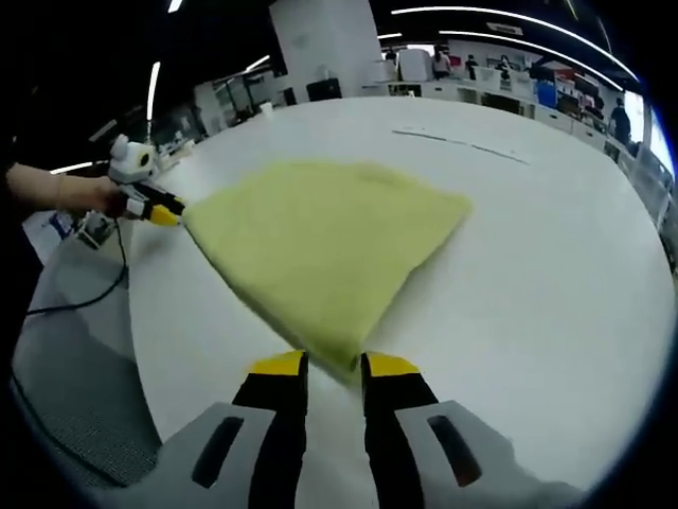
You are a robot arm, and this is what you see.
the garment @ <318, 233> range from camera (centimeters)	21.0
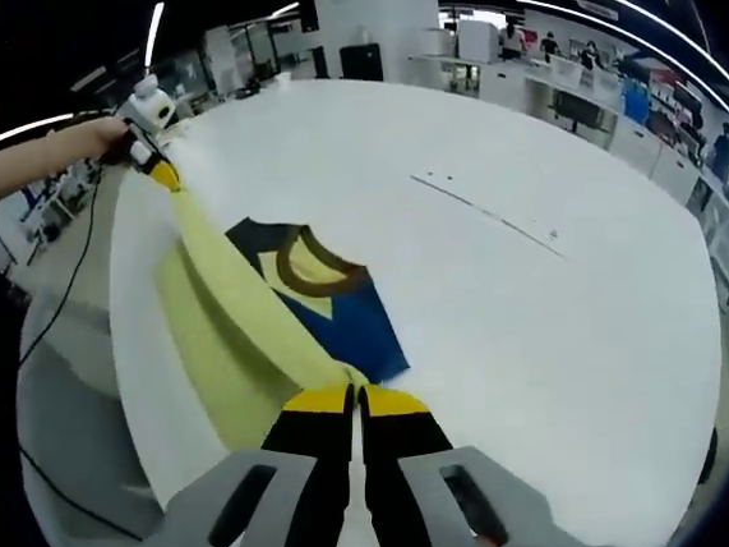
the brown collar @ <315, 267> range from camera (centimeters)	31.9
